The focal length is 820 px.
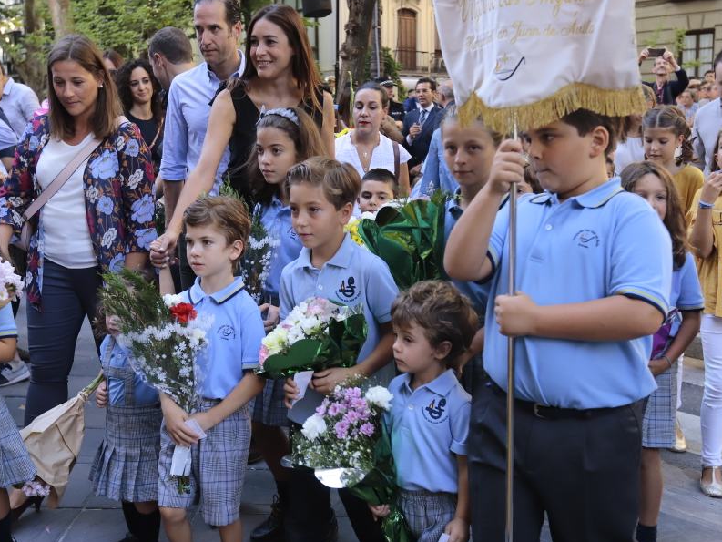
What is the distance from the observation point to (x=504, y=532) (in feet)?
8.58

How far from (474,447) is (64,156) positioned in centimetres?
264

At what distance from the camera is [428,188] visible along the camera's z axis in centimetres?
461

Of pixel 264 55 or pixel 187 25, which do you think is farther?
pixel 187 25

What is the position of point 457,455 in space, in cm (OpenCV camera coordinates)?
(34, 66, 298)

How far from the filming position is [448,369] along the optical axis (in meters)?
3.09

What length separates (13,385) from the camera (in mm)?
6408

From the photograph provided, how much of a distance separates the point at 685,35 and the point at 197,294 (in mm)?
28885

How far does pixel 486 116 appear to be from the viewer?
249cm

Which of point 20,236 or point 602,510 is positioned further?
point 20,236

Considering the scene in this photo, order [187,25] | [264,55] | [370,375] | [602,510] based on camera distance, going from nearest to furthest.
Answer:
1. [602,510]
2. [370,375]
3. [264,55]
4. [187,25]

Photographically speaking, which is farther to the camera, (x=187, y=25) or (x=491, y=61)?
(x=187, y=25)

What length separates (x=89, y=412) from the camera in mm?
5823

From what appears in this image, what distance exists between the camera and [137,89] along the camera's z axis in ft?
22.2

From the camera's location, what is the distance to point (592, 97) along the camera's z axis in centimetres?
236

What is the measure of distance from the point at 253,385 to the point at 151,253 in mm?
979

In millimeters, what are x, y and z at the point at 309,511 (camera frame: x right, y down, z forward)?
(-207, 949, 3264)

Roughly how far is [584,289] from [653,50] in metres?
9.35

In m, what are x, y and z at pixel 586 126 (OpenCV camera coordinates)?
(0.66, -0.42, 2.42)

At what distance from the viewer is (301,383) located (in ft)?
10.5

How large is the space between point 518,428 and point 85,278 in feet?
8.27

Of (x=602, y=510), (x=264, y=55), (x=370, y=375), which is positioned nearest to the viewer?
(x=602, y=510)

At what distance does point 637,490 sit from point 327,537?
5.59 feet
